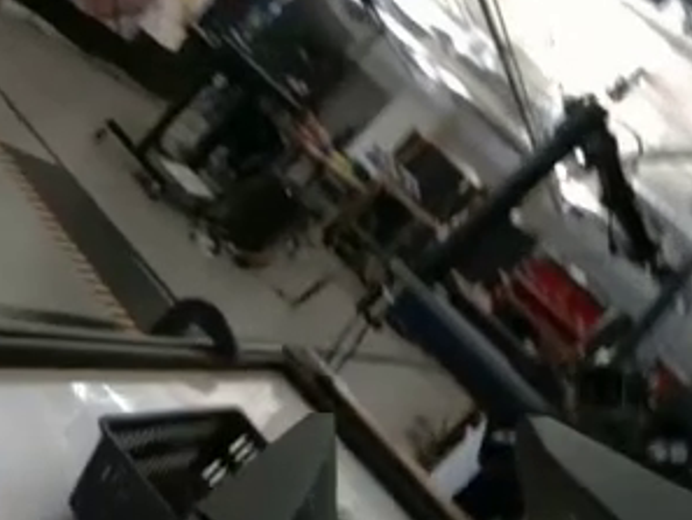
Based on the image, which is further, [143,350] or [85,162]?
[85,162]

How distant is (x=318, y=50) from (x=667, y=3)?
2.136 metres

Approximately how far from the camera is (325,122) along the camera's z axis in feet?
16.163

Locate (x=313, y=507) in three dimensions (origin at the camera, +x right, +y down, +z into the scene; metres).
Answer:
(-0.003, 0.027, 0.079)

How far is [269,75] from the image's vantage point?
4964mm

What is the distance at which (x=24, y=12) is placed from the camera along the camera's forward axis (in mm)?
5631

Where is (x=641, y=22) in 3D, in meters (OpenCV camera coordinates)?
(1.529, -1.221, 3.947)

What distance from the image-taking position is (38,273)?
9.280 ft

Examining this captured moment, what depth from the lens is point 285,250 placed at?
17.056ft

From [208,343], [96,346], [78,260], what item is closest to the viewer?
[96,346]

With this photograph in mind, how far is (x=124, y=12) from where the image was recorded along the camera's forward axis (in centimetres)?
524.3

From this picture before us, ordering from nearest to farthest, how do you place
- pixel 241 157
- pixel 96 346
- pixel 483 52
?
pixel 96 346 < pixel 483 52 < pixel 241 157

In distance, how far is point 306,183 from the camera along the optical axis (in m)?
4.920

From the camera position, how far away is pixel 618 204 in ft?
4.375

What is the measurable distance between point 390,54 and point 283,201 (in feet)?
3.731

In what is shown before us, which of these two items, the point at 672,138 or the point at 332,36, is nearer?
the point at 672,138

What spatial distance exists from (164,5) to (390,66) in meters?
1.631

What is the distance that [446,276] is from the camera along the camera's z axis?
1.293 meters

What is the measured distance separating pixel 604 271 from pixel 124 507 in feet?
11.143

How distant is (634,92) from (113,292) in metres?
2.964

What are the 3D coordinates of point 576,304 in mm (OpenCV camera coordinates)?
(1089, 212, 3530)

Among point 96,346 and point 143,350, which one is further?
point 143,350
